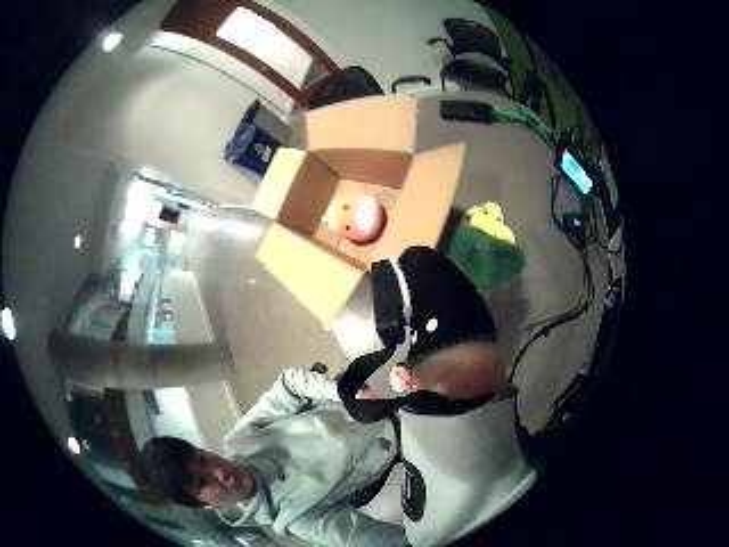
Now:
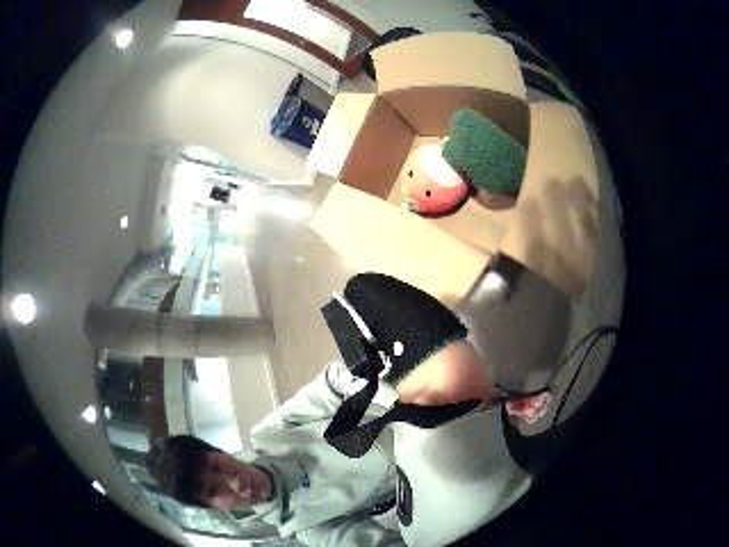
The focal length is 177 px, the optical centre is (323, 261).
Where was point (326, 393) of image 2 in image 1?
[285, 395]
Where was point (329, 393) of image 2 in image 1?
[287, 395]
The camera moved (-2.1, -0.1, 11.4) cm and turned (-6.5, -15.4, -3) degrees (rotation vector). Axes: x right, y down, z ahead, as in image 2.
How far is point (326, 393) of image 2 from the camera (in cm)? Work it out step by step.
Same point in image 1: (285, 395)
Lens distortion: too large to triangulate
Depth ≈ 47.6 cm
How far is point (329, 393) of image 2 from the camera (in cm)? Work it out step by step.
Same point in image 1: (287, 395)
Lens distortion: too large to triangulate
Depth ≈ 47.4 cm
